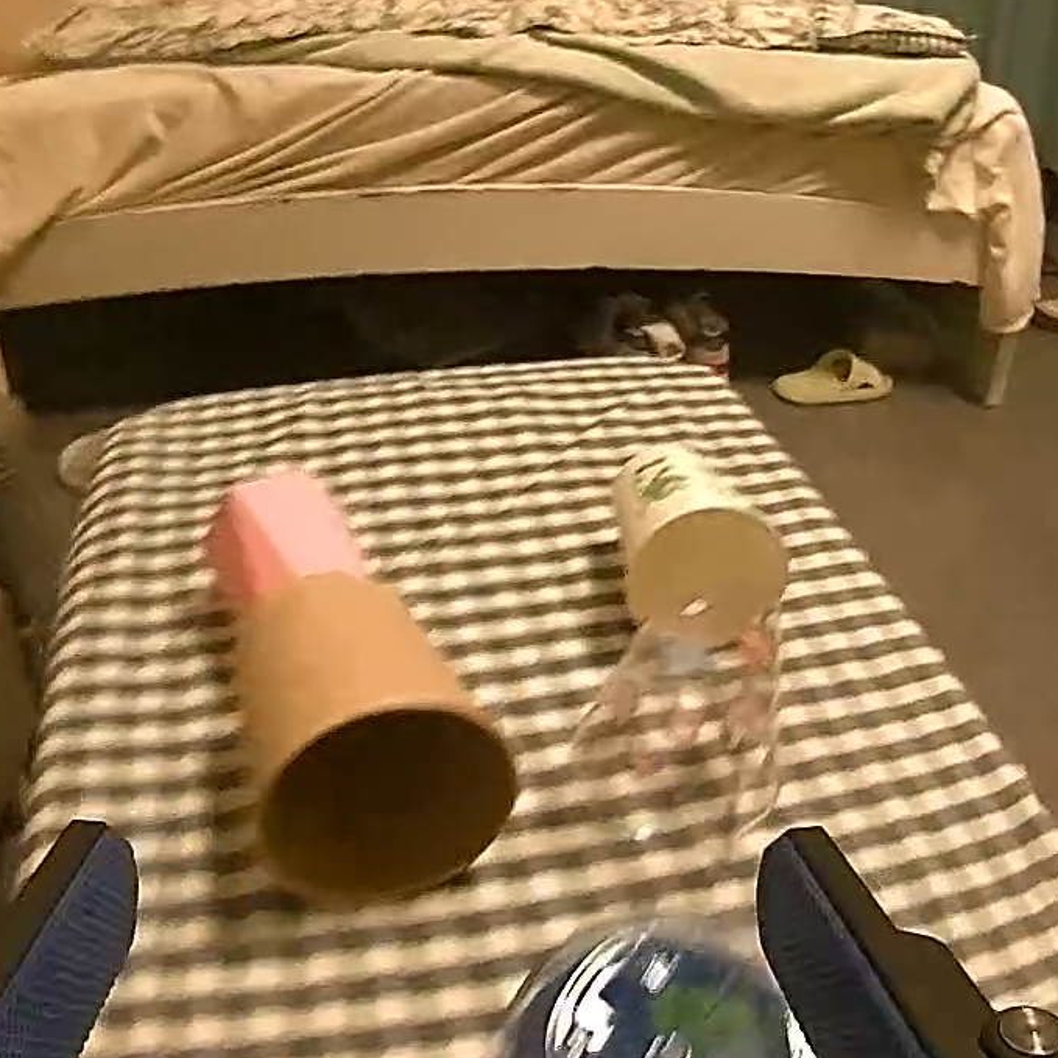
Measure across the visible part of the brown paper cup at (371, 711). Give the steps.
Actual span ≈ 11.4 cm
Endpoints: (351, 575), (400, 895)
Apparent span = √((400 - 351)² + (895 - 575)²) = 324 px
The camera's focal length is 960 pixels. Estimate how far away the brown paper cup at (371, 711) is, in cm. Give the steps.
Depth = focal length × actual span / apparent span = 960 × 11.4 / 324 = 33.8 cm
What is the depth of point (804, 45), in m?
1.28
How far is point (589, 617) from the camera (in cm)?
42.9
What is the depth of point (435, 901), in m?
0.32
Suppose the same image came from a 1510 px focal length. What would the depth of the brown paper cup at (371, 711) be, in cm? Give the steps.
Depth = focal length × actual span / apparent span = 1510 × 11.4 / 324 = 53.1 cm
